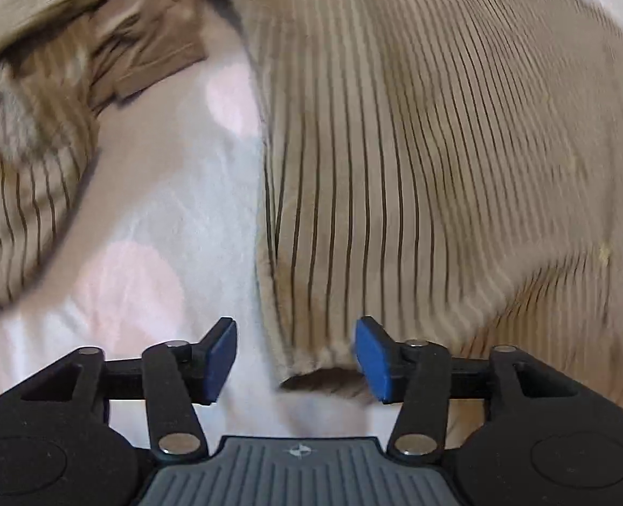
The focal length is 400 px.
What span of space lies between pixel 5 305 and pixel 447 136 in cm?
35.2

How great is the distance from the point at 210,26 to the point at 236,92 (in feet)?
0.274

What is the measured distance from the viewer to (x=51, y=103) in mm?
210

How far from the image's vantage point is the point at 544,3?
45.9 centimetres

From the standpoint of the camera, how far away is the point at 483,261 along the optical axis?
27.3 centimetres

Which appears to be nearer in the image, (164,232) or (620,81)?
(164,232)

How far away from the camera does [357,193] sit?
269mm

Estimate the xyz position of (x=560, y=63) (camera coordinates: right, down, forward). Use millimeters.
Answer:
(322, -236, 400)

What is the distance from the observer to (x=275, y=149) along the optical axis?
264 millimetres

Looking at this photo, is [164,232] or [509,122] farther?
[509,122]

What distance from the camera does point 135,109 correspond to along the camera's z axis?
262mm

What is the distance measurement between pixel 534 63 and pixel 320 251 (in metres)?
0.368

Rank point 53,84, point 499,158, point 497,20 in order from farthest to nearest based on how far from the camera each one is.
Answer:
point 497,20
point 499,158
point 53,84

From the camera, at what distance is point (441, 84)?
0.331 m

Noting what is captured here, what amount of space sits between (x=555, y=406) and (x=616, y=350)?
12.58 inches

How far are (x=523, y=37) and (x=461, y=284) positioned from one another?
0.357 metres

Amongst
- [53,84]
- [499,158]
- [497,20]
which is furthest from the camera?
[497,20]

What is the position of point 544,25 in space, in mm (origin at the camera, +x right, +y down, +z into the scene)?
(334, -315, 429)

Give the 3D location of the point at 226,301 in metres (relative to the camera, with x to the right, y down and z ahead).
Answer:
(-0.050, 0.029, 0.234)

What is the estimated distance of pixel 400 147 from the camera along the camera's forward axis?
293 millimetres

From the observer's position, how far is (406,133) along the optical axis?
0.300 m

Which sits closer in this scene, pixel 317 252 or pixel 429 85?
pixel 317 252

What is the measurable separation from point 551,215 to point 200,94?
0.307m
